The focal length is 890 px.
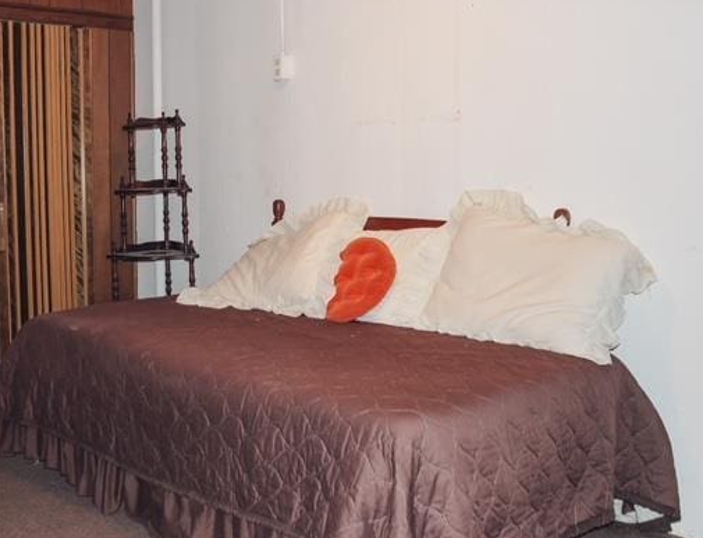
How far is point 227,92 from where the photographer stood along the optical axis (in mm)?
4176

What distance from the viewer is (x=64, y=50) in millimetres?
4469

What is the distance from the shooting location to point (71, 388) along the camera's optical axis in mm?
2978

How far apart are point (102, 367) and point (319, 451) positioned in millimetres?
1061

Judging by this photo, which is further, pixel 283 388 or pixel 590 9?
pixel 590 9

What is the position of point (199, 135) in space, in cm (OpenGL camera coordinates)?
(-75, 66, -437)

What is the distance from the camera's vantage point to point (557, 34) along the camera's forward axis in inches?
112

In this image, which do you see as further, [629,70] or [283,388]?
[629,70]

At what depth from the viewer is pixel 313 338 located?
2741mm

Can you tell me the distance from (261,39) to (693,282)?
87.6 inches

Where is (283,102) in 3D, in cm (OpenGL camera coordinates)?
(-30, 73, -389)

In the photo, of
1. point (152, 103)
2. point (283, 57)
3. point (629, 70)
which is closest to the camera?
point (629, 70)

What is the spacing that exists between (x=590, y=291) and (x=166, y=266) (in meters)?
2.52

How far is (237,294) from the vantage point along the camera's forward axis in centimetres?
335

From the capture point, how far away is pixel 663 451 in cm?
259

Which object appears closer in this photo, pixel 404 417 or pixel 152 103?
pixel 404 417

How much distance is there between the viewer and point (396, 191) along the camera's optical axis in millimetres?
3429

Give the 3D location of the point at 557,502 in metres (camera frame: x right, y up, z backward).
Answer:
(0.52, -0.59, -2.25)

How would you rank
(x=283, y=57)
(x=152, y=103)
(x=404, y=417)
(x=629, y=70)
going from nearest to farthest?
(x=404, y=417) → (x=629, y=70) → (x=283, y=57) → (x=152, y=103)

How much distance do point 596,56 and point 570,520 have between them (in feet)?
4.58

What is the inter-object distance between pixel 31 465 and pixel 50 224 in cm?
157

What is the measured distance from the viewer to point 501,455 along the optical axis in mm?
2052

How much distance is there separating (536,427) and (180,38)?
119 inches
